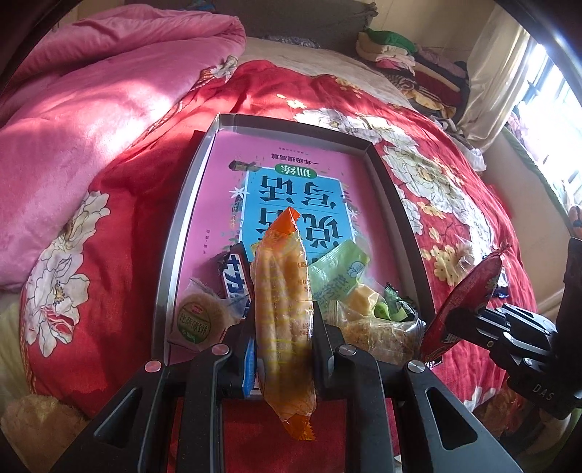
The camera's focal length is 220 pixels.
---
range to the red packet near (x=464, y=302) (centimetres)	10.8
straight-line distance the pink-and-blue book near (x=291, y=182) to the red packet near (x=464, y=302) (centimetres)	20.6
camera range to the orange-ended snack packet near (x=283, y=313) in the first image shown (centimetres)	9.2
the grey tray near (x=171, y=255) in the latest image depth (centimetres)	15.2
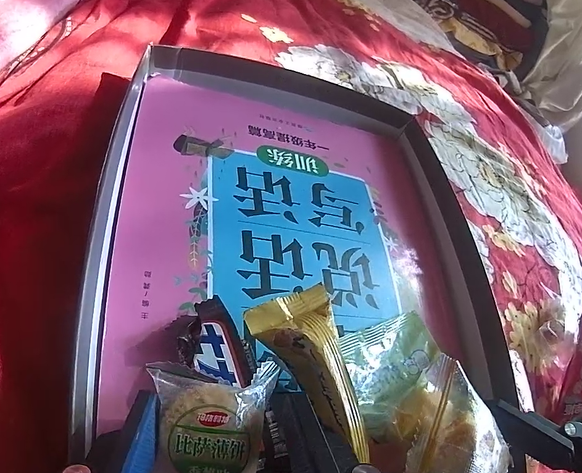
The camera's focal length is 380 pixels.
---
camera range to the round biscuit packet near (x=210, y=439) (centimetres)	8.9
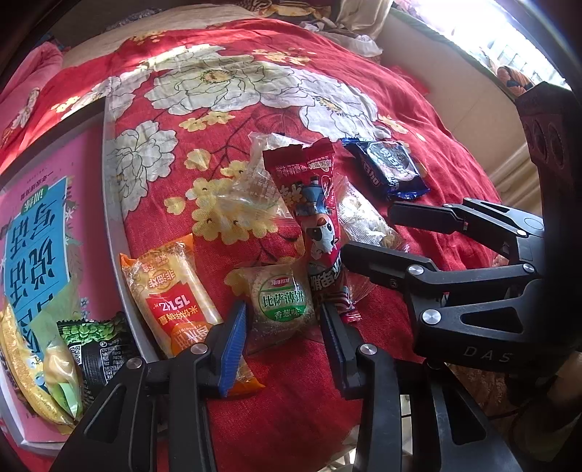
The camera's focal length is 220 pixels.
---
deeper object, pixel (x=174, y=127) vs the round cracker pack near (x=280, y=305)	pixel (x=174, y=127)
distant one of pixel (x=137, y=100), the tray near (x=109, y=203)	pixel (x=137, y=100)
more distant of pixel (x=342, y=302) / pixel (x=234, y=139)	pixel (x=234, y=139)
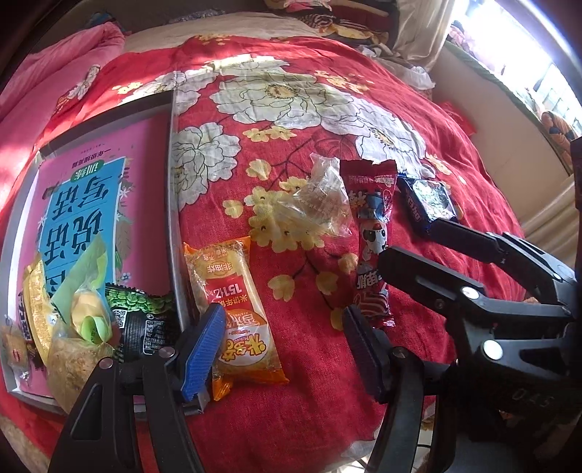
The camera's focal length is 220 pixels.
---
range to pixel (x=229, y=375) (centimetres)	10.7
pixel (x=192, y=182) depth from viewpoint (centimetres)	17.1
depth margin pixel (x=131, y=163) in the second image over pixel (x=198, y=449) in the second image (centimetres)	11.0
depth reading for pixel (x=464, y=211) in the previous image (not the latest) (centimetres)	11.4
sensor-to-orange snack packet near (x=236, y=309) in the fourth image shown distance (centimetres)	11.5
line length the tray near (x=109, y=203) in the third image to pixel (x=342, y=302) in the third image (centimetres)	15.9
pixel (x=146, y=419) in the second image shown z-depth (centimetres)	8.5
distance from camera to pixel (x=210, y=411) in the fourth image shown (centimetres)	10.6
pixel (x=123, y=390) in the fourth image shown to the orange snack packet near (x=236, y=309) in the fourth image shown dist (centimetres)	7.3
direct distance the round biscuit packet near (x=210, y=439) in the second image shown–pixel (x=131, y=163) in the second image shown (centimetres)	16.1
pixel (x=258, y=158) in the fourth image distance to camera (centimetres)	18.0
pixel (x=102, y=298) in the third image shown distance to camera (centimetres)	10.6
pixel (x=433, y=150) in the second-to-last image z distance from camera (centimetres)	22.0
